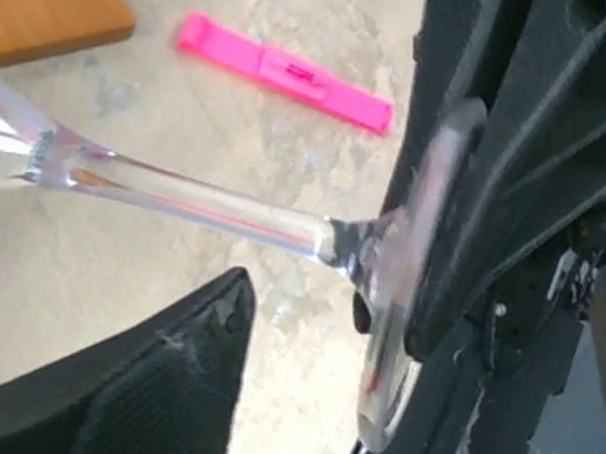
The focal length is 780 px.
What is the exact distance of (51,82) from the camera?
1.669ft

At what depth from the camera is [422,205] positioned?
0.523ft

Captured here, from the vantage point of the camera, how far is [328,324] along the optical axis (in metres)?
0.525

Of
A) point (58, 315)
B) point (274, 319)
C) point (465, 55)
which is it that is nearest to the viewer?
point (465, 55)

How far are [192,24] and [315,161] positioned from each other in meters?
0.123

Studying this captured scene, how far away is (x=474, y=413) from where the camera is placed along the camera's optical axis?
534 millimetres

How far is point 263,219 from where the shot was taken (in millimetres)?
162

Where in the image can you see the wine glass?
[154,189]

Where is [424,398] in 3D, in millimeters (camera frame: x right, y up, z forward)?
(82, -115, 530)

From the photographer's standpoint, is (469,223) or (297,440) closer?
(469,223)

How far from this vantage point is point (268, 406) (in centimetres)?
49.7

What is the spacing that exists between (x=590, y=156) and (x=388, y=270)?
0.214ft

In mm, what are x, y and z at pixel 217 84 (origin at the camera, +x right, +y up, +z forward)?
(-55, 98, 548)

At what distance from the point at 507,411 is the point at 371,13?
1.055 ft

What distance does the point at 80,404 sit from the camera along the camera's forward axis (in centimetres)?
9.3

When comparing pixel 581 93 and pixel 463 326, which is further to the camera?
pixel 463 326

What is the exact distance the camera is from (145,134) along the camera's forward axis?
0.520 m

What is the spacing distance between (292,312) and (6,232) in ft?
0.553
